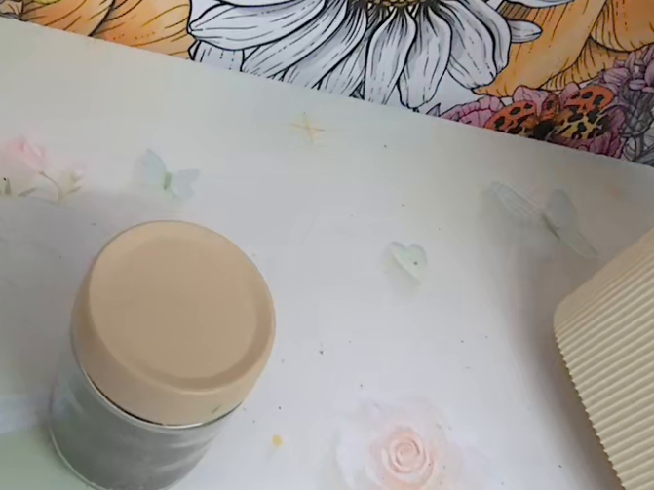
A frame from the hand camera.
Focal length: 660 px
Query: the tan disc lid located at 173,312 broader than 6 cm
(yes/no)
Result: Yes
